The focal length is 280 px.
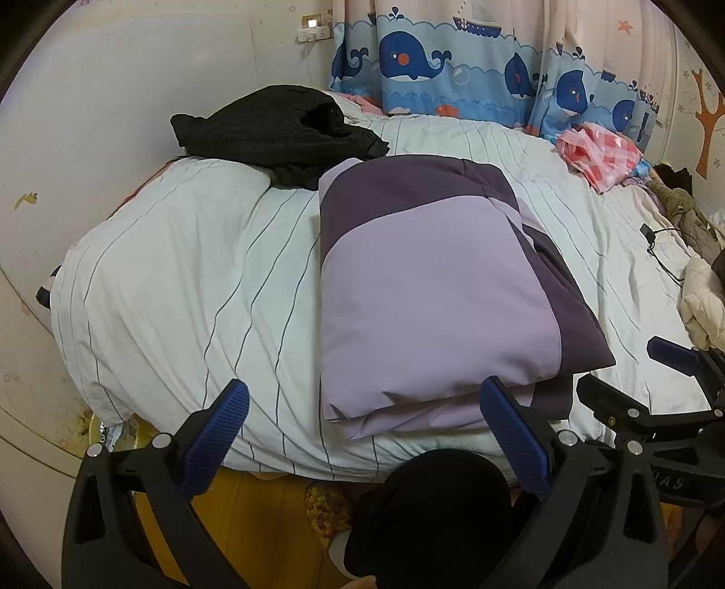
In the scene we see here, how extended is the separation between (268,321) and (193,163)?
477 millimetres

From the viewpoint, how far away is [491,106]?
0.845 meters

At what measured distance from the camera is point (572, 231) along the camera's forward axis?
1.555 feet

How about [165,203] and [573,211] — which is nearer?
[165,203]

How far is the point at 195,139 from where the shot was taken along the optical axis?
50.5cm

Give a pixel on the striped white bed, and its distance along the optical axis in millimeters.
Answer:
[190, 290], 326 millimeters

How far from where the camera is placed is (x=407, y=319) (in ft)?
0.667

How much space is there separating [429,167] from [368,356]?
10.12 inches

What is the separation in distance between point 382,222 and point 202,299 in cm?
25.7

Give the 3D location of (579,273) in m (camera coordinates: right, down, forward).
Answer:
(0.389, -0.053, 0.392)

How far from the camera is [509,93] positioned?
2.589 ft

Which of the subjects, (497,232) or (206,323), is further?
(206,323)

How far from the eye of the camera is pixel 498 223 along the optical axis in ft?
0.816

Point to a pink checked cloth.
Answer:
(598, 154)

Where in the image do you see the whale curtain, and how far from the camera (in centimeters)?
(453, 77), 78.2 centimeters

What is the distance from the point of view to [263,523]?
479 mm

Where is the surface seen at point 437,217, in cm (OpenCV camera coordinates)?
(7.2, -8.4, 25.9)

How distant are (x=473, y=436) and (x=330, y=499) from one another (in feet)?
1.562

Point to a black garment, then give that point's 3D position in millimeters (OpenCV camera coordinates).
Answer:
(281,132), at (-184, -387, 528)

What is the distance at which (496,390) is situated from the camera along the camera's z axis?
9.7 cm

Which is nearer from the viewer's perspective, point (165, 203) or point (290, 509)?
point (165, 203)
